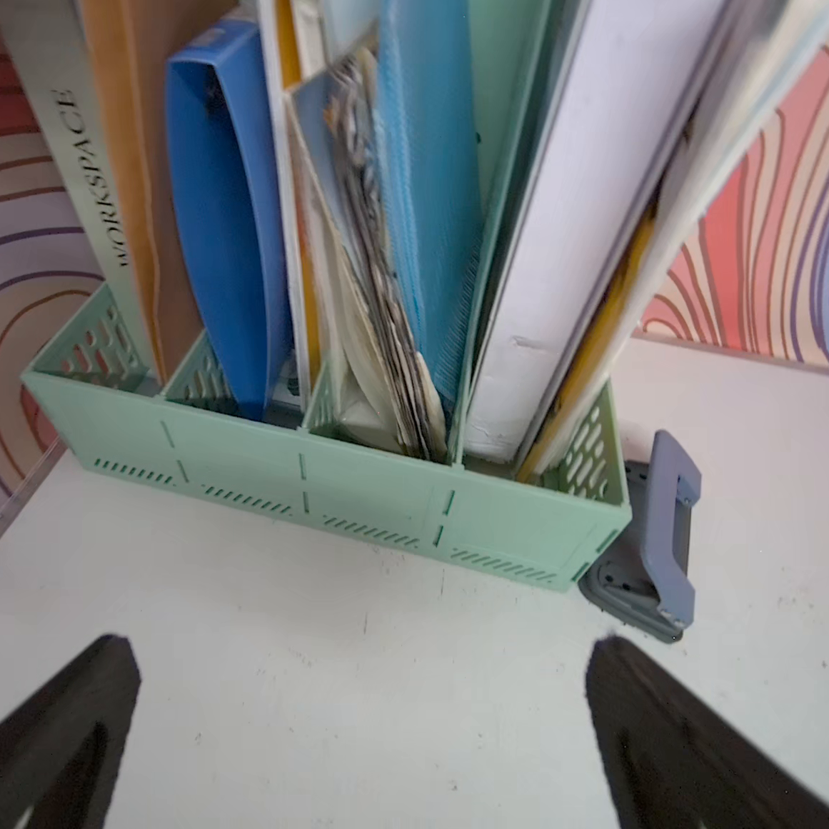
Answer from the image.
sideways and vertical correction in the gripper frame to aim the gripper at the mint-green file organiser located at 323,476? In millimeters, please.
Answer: Left: 19mm; down: 66mm
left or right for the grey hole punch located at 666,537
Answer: Right
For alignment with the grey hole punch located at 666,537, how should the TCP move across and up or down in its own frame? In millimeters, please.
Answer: Right: 170mm; down: 97mm
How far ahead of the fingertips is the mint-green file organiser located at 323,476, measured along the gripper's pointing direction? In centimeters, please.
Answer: 15.0cm
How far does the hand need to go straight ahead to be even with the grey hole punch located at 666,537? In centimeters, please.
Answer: 13.9cm
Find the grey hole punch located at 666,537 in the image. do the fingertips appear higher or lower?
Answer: Lower
